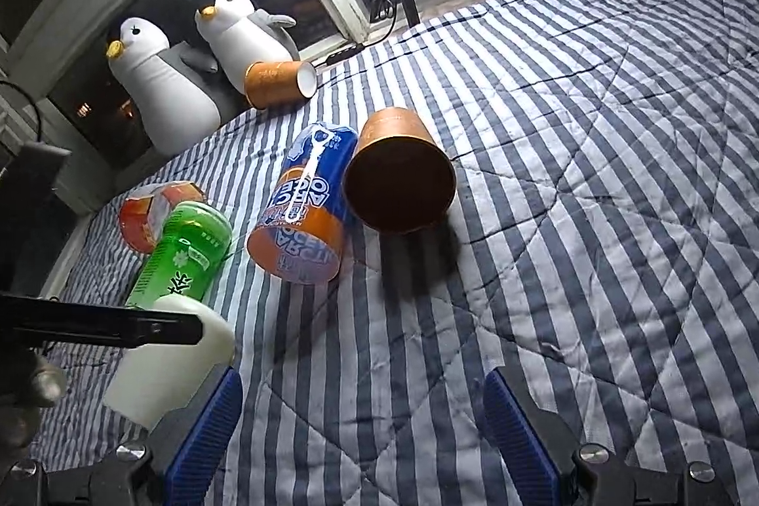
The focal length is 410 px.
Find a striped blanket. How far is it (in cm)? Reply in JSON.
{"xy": [655, 124], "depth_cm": 22.4}
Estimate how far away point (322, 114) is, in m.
0.481
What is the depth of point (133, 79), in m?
0.568
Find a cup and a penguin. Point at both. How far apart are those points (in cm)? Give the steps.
Cup: at (400, 184), depth ~ 27.8 cm
Penguin: at (160, 80), depth ~ 57.7 cm
Offset in the image plane ~ 44.9 cm
Depth offset = 57.7 - 27.8 = 29.9 cm
Straight-line distance = sqrt(offset in the image plane**2 + depth offset**2) = sqrt(44.9**2 + 29.9**2) = 53.9 cm
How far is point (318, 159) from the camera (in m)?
0.294
